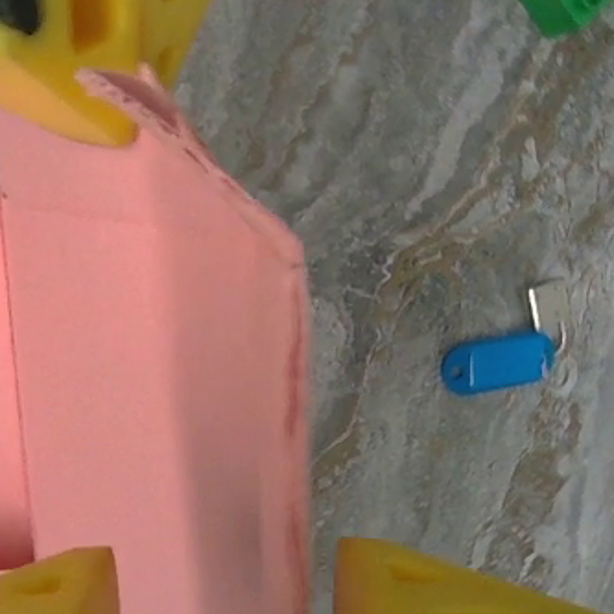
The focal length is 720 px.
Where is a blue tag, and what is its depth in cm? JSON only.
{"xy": [504, 362], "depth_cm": 29.1}
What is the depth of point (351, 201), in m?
0.274
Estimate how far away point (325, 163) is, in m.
0.269
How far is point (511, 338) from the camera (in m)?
0.292
